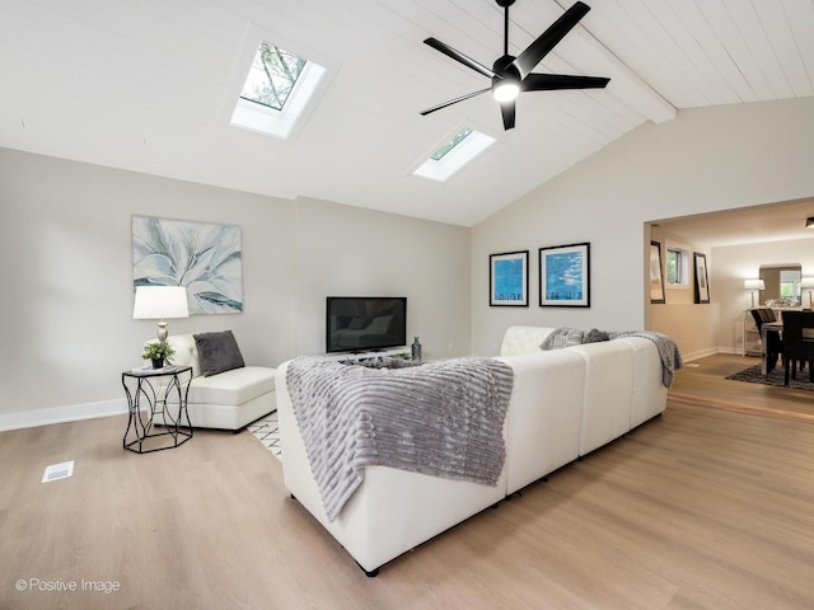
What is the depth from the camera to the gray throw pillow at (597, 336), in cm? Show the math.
Edge pixels: (583, 338), (609, 335)
Physical size across the line of sight ≈ 24.7 cm
Apparent size = √((609 − 583)² + (338 − 335)²) = 26 px
Focal length ≈ 380 px
Distance = focal length × physical size / apparent size = 380 × 24.7 / 26 = 361.0 cm
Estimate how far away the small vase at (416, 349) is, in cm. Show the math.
Edge pixels: (416, 336), (416, 361)
Physical size across the line of sight ≈ 36.4 cm
Apparent size = 361 − 336 = 25 px
Distance = focal length × physical size / apparent size = 380 × 36.4 / 25 = 553.3 cm
